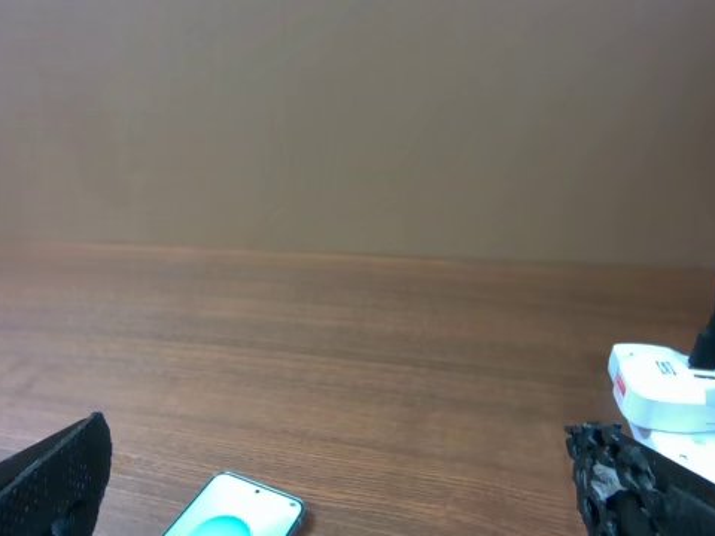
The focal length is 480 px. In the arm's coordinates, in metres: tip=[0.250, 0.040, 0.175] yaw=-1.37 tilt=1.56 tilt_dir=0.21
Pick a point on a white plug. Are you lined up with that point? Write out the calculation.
White plug: at (678, 399)
Going straight down, the gripper lands: below the picture
Gap right in the picture: about 0.200 m
Gap up in the picture: about 0.163 m
Picture right, in the arm's axes = (cos(yaw), sin(yaw)) = (cos(-1.37), sin(-1.37)) = (0.199, -0.980)
Picture up, in the arm's axes = (-sin(yaw), cos(yaw)) = (0.980, 0.199)
Move = gap right * picture right + gap up * picture up = 0.200 * (0.199, -0.980) + 0.163 * (0.980, 0.199) = (0.200, -0.164) m
Target = tip + move = (0.250, 0.040) + (0.200, -0.164) = (0.450, -0.124) m
Distance to move = sqrt(0.200^2 + (-0.164)^2) = 0.259 m
Lined up (within 0.02 m)? 0.259 >= 0.02, so no
